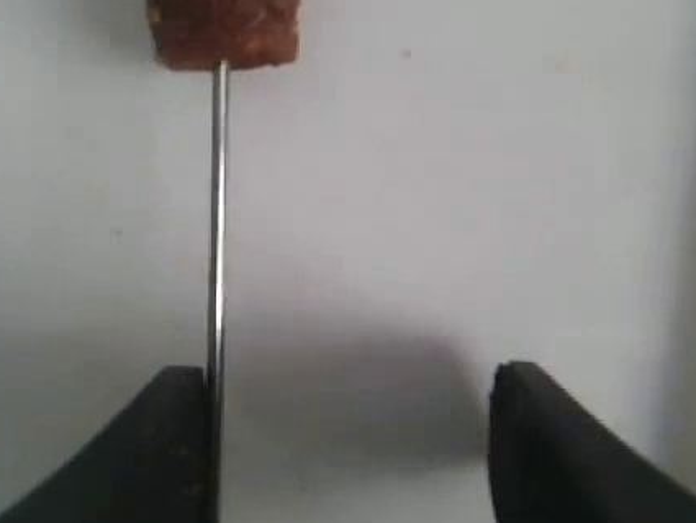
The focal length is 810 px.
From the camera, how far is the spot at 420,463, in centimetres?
That's 13.5 cm.
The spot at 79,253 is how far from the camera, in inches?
Close to 5.7 in.
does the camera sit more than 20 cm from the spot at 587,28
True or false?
false
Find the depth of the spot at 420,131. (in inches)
About 5.0 in.
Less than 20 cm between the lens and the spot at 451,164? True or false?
true
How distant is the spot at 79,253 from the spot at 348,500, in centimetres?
I get 6.4 cm.
